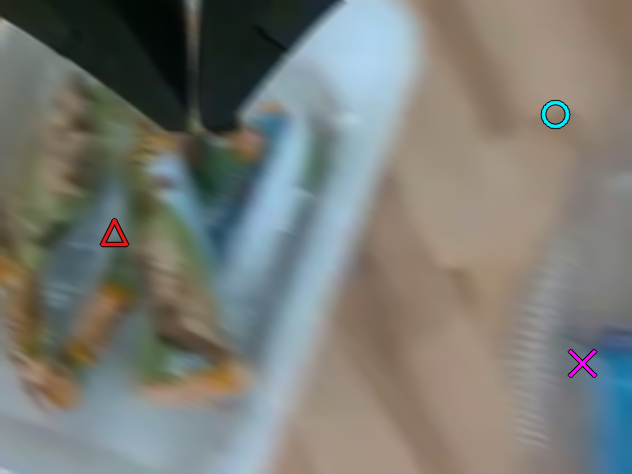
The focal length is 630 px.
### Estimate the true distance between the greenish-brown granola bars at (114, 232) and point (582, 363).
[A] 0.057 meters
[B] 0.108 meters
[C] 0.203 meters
C

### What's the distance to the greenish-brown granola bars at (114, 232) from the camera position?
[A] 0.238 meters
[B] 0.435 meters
A

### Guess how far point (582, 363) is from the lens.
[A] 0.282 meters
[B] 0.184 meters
A

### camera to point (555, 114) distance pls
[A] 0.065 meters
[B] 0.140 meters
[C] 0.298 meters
C

